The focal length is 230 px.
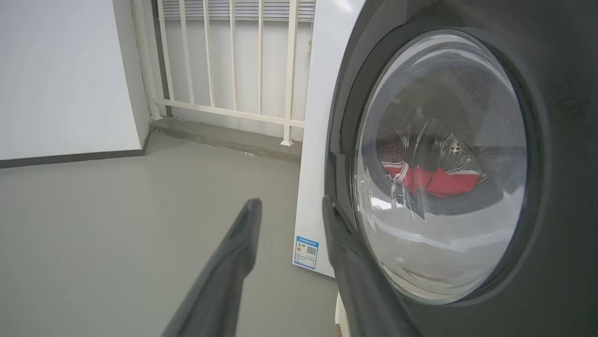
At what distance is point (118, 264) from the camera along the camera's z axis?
2.082 feet

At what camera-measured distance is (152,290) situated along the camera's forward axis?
575 mm

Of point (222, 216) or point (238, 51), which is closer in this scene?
point (222, 216)

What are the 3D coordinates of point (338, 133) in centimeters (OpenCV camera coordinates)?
(8.0, -5.3, 44.3)

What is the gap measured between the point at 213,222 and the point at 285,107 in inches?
26.63

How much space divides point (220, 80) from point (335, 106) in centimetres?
103.7

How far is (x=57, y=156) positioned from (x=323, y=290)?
1.426 meters

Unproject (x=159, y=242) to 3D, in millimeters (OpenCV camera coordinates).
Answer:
(-438, 257, 723)

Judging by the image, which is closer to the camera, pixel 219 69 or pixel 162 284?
pixel 162 284

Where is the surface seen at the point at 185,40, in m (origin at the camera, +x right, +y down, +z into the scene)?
(-0.593, -0.639, 1.208)

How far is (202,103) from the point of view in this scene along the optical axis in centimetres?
136.7

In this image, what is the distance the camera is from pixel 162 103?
1431mm

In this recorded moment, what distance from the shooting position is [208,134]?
4.518ft

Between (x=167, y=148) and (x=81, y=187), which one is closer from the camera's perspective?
(x=81, y=187)

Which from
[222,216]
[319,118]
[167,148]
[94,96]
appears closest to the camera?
[319,118]

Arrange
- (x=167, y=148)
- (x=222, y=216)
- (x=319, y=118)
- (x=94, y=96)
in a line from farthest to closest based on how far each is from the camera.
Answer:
(x=167, y=148), (x=94, y=96), (x=222, y=216), (x=319, y=118)

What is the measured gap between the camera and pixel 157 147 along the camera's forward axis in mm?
1391

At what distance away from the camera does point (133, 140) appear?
4.110ft

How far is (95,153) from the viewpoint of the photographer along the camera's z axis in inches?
47.04

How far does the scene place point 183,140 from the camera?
4.936ft

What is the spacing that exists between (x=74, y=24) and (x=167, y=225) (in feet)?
3.333

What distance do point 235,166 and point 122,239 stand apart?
2.003ft

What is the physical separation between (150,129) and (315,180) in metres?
1.381
